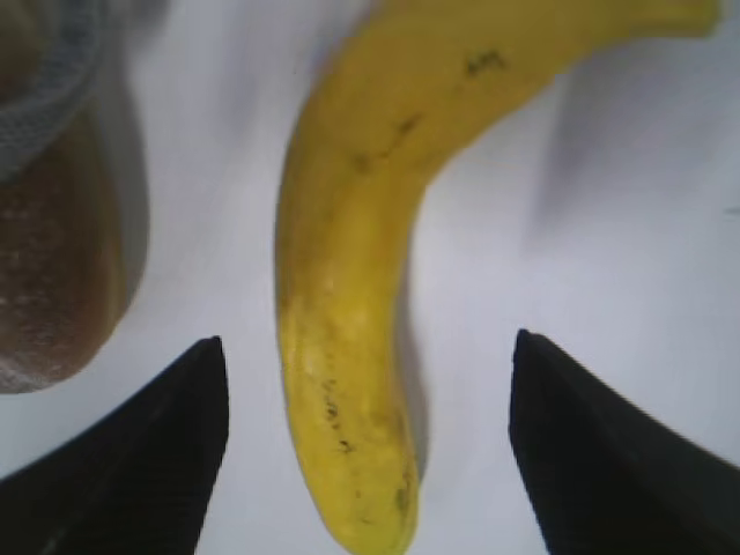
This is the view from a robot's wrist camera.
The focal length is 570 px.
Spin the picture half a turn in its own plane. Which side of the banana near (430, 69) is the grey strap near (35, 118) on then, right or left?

right

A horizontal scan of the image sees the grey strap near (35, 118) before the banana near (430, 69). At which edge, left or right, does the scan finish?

right

